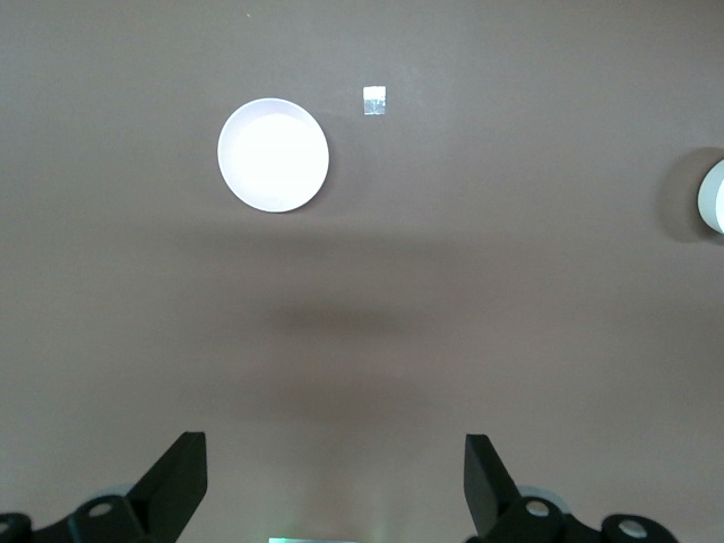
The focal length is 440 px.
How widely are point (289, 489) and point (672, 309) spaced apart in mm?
596

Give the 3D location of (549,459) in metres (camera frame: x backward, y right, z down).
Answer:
(-0.643, 0.271, 0.271)

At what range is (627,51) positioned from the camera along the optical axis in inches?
19.41

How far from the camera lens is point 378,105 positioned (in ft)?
1.65

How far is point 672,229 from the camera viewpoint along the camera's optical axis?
0.56 m

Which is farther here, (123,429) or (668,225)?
(123,429)

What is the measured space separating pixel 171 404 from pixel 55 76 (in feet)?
1.40

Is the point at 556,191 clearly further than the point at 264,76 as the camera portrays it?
Yes

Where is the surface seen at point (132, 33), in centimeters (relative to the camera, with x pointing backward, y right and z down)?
(-47.5, -25.4, -26.6)

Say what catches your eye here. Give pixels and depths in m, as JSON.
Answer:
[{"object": "pink bowl", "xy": [273, 154], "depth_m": 0.514}]

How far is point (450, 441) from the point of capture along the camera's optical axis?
2.066 ft

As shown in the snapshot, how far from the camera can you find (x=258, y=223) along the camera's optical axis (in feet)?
1.77

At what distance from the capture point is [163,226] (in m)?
0.54

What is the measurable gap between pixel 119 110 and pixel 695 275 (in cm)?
74.4

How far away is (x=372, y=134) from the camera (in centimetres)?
51.2

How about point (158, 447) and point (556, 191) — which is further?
point (158, 447)

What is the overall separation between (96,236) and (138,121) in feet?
0.50

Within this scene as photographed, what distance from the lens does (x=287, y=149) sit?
51.3 centimetres
